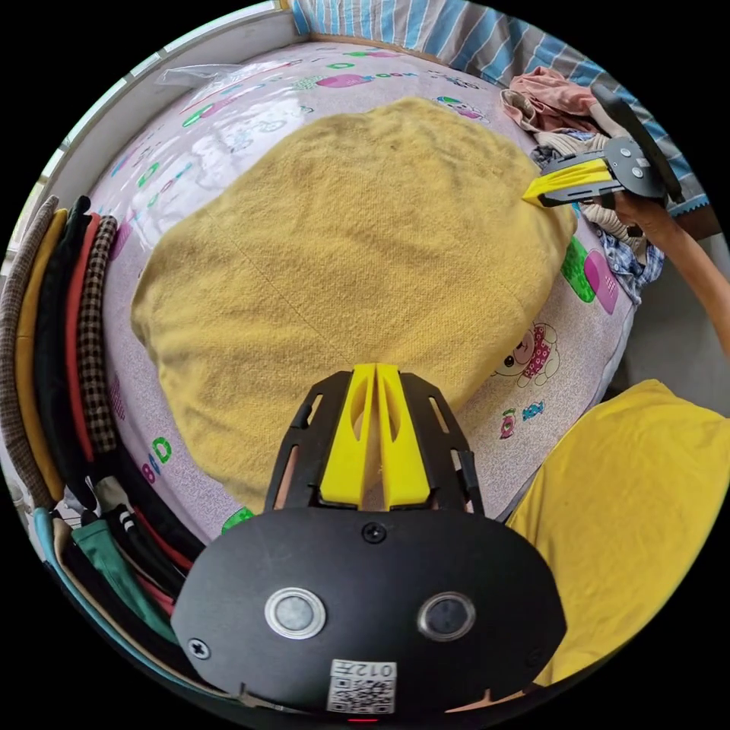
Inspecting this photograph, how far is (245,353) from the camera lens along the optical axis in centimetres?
18.8

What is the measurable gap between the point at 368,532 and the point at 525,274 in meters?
0.279

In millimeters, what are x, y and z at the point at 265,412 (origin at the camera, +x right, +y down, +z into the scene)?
(-104, 40, 195)

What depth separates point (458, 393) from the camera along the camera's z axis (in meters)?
0.206

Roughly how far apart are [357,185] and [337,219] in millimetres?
52

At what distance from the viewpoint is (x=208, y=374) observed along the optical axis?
7.53 inches

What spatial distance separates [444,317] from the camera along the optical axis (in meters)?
0.204

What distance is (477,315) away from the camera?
0.204 meters

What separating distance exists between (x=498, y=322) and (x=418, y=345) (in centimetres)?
9.5

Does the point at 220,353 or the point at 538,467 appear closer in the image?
the point at 220,353

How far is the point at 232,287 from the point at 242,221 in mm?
84

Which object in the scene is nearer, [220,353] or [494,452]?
[220,353]

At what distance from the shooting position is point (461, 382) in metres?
0.206

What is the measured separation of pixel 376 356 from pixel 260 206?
0.223 metres

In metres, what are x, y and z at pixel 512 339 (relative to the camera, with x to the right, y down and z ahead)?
(0.160, -0.037, 0.205)

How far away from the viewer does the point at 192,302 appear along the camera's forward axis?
187mm

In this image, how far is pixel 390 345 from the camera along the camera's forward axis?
0.664 ft

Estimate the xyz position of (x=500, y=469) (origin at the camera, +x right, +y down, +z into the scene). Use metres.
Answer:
(0.219, 0.162, 0.294)

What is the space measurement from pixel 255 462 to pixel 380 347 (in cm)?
17.8

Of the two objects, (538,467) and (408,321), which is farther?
(538,467)

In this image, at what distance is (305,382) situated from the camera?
193 millimetres
